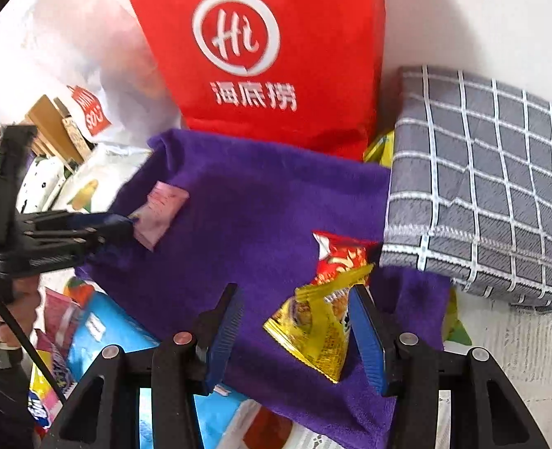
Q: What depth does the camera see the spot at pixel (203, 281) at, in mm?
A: 222 millimetres
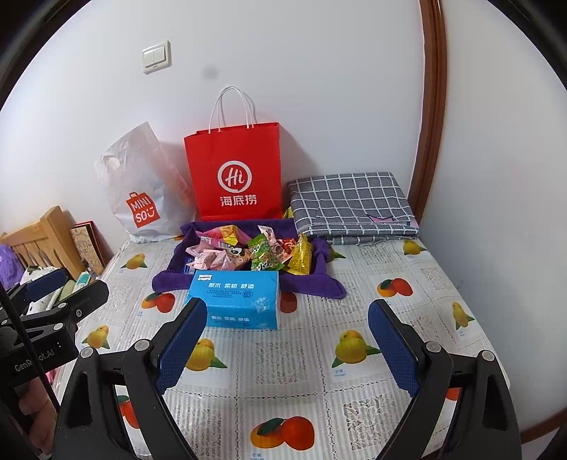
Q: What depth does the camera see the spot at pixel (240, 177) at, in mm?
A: 503 millimetres
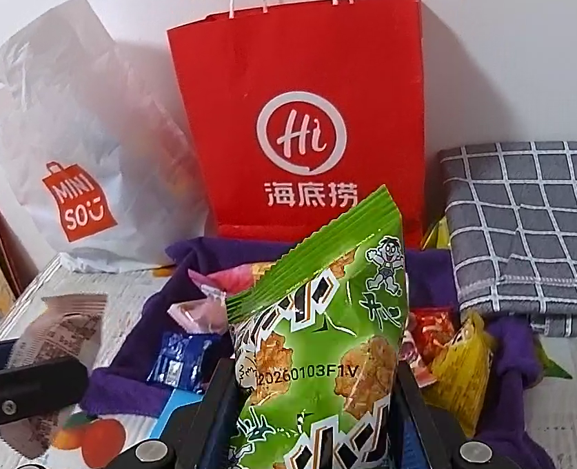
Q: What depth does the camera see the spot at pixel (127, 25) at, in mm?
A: 455 millimetres
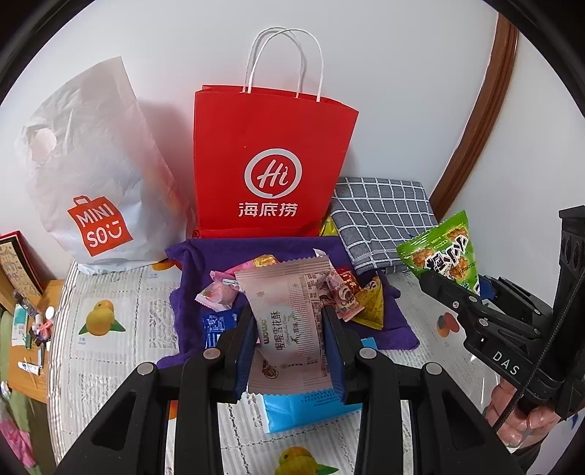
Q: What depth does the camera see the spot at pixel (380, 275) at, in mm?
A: 375 millimetres
